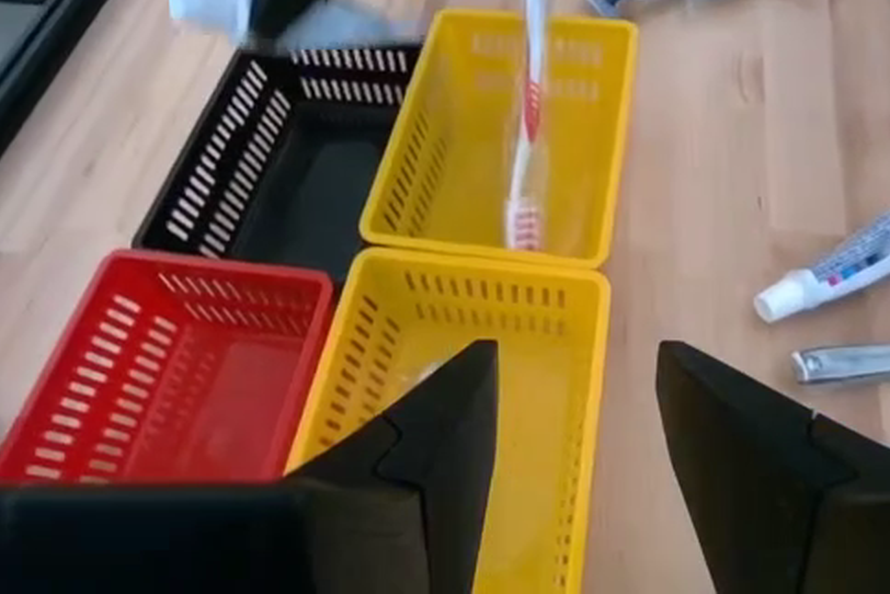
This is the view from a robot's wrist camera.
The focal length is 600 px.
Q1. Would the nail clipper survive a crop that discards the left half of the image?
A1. yes

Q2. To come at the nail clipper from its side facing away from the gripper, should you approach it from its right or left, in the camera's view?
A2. right

